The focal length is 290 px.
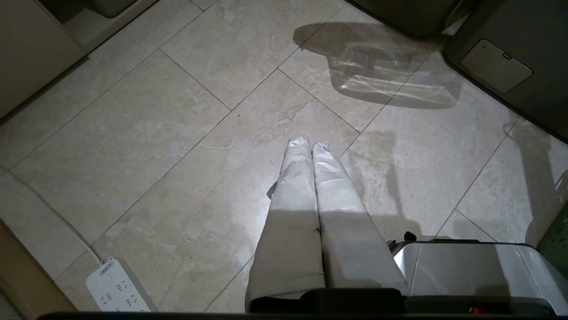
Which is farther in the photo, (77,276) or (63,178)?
(63,178)

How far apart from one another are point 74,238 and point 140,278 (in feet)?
0.696

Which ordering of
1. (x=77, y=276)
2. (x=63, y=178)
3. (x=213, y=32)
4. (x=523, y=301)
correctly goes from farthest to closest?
(x=213, y=32) → (x=63, y=178) → (x=77, y=276) → (x=523, y=301)

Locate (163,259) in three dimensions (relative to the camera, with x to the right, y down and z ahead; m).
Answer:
(-0.313, 0.248, 0.739)

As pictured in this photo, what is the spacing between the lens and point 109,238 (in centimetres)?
75.2

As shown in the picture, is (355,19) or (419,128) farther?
(355,19)

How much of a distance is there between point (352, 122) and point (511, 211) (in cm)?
51.3

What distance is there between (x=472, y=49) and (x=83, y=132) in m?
1.166

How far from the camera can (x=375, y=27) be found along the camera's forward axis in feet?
3.197

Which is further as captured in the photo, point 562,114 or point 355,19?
point 355,19

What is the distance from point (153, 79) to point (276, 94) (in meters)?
0.385

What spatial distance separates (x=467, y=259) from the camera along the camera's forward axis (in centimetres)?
51.9

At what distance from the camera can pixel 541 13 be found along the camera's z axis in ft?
2.172

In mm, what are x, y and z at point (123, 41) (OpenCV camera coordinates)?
(-523, -399, 924)

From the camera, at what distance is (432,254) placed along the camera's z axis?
0.520 metres

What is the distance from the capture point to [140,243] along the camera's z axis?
749 millimetres

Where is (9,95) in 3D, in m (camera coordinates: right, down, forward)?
(-0.762, -0.190, 0.788)

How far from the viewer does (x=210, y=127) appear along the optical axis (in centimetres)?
85.0

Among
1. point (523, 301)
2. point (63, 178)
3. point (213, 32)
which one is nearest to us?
point (523, 301)

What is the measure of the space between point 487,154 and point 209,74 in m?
0.881

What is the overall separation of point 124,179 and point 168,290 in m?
0.325

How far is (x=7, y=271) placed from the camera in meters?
0.679

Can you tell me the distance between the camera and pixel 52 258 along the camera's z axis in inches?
29.02
